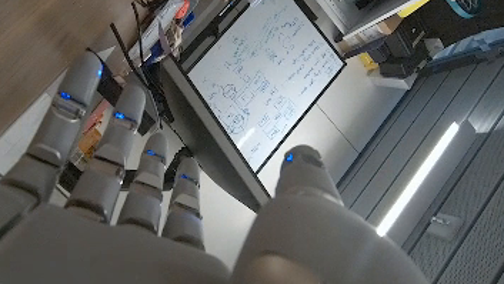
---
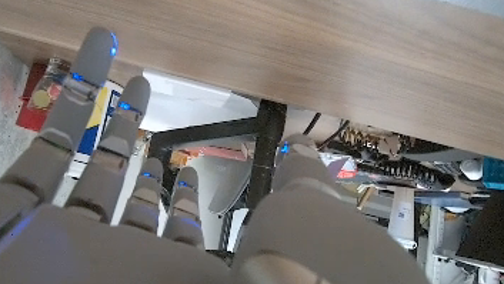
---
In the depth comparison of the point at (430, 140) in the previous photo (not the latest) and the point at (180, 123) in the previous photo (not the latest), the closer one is the point at (180, 123) in the previous photo (not the latest).
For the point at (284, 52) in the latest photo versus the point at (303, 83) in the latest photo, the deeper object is the point at (303, 83) in the latest photo.
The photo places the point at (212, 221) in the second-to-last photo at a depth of 2.3 metres.
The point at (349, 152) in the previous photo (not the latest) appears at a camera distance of 2.7 metres.
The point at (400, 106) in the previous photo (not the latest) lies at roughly 2.8 metres from the camera.
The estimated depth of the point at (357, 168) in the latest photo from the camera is 0.9 metres.
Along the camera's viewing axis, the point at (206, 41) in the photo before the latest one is 2.0 metres out.
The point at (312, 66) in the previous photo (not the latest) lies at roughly 2.3 metres from the camera.
